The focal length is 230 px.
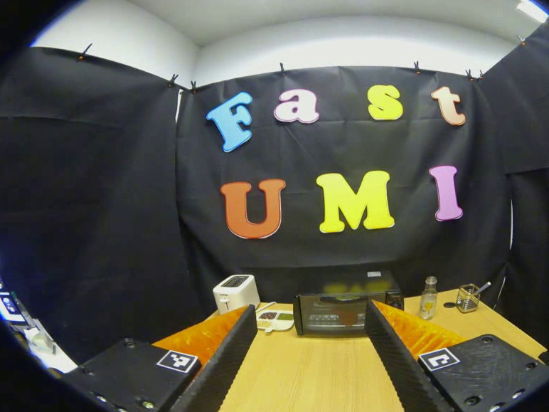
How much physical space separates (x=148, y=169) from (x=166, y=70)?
2.663 ft

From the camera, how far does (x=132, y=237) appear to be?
0.755 m

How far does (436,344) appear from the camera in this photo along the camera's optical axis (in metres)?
0.066

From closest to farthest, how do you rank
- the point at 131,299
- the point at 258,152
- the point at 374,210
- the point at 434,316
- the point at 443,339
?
the point at 443,339 → the point at 434,316 → the point at 131,299 → the point at 374,210 → the point at 258,152

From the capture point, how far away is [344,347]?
521 mm

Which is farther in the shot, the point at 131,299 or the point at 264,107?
the point at 264,107

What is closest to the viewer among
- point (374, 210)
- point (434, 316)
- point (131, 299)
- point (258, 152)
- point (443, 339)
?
point (443, 339)

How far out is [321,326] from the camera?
59.0 centimetres

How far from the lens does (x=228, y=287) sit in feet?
2.528

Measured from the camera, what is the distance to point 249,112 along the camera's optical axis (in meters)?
1.058

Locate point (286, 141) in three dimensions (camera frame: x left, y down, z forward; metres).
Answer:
(-0.051, -0.338, 1.021)

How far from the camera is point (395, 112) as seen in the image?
880 millimetres

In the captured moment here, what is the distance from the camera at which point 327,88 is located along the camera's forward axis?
3.177ft

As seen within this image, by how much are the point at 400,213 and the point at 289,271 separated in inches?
22.17

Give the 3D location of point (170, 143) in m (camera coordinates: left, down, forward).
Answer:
(0.507, -0.332, 0.970)

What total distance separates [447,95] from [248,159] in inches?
43.06

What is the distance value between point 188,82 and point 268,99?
2.140 ft

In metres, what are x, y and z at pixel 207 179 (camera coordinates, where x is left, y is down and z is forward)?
(0.315, -0.137, 1.020)

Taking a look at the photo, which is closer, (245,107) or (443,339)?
(443,339)

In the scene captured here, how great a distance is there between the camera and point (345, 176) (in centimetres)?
95.3

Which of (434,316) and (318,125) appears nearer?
(434,316)

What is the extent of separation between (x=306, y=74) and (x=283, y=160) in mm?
555

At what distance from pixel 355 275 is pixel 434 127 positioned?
843 millimetres
